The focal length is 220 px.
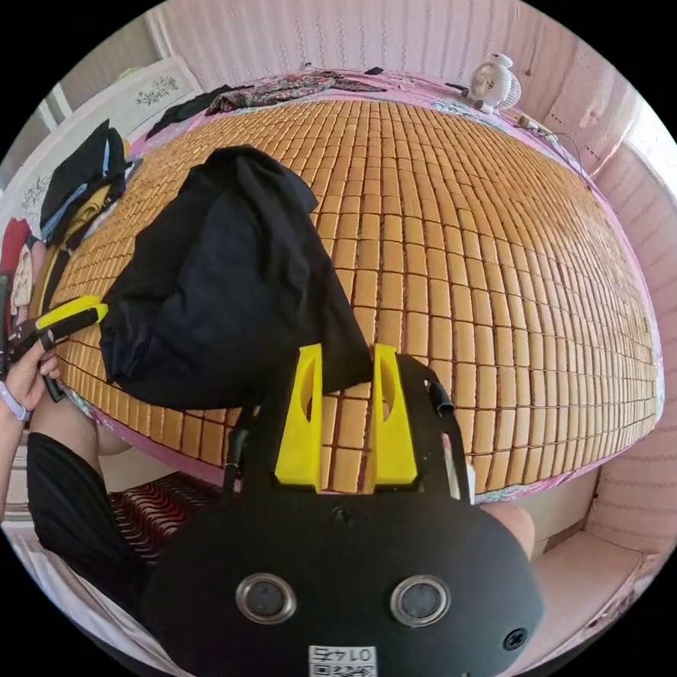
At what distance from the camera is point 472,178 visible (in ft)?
0.79

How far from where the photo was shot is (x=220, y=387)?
0.536 ft

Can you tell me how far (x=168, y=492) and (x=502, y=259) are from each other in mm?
601

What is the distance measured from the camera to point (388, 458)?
0.06 metres

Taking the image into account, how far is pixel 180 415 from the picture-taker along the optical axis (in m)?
0.16

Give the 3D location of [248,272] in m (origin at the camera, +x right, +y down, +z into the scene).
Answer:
(-0.084, -0.062, 0.187)

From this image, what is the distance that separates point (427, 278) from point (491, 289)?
71mm

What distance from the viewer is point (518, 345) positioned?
0.17m

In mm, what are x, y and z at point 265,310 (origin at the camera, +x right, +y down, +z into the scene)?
(-62, -24, 178)

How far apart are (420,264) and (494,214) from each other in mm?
158

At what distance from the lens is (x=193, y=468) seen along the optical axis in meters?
0.15

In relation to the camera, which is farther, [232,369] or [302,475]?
[232,369]

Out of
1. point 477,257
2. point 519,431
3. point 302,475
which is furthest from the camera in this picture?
point 477,257

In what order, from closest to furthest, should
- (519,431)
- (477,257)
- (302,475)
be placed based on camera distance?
(302,475) → (519,431) → (477,257)

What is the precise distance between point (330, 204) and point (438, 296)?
15.8cm

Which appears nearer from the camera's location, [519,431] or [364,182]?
[519,431]

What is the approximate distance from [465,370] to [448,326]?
4.1 cm

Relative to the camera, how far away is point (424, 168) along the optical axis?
0.802 ft

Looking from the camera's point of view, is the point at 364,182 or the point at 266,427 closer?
the point at 266,427

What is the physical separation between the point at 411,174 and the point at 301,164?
0.16m

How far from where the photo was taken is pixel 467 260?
194 mm

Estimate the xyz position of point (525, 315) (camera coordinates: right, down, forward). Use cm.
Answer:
(19.4, -2.6, 17.6)

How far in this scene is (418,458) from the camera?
60 mm
